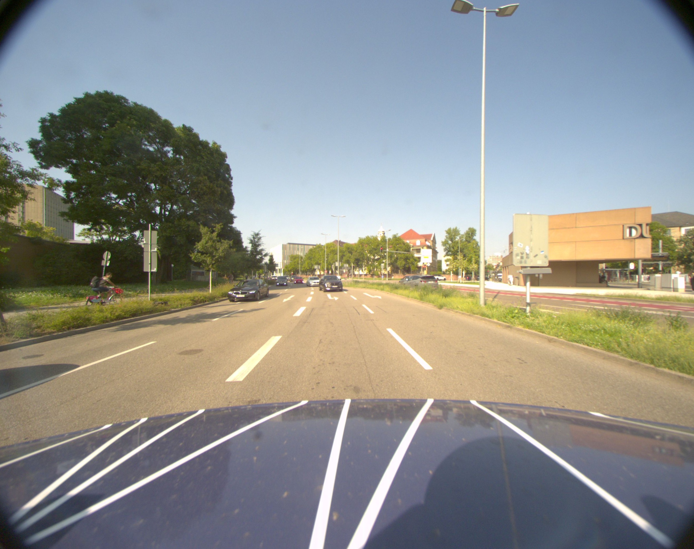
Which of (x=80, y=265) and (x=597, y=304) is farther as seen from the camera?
(x=80, y=265)

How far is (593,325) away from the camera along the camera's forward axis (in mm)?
5726

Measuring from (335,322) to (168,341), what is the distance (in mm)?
4890

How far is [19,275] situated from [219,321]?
23.8 metres

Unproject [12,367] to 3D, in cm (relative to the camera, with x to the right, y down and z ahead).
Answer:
(-674, 181, 490)

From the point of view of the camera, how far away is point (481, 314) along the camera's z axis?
798 cm

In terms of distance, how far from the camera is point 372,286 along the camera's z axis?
25.5 m

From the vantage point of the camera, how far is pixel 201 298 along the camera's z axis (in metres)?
14.8

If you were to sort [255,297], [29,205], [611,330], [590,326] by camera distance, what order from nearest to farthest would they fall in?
1. [611,330]
2. [590,326]
3. [29,205]
4. [255,297]

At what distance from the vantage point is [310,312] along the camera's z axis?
37.3 ft

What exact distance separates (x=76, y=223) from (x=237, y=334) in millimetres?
31583

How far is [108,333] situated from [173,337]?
8.47ft

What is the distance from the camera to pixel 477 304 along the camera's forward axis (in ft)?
34.5

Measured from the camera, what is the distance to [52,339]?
6.75m

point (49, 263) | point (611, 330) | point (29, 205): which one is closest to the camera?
point (611, 330)

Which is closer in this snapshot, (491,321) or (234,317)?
(491,321)

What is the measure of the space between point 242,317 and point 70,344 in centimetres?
478

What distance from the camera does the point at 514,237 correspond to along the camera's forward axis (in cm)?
739

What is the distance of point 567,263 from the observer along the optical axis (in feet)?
89.7

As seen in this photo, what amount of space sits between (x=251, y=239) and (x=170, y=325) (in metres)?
20.8

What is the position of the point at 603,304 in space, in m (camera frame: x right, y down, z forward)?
(13.41, 1.43, 12.81)

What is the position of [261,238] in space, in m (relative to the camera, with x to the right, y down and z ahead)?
(-10.16, -4.46, 28.43)

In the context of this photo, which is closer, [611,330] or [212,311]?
[611,330]
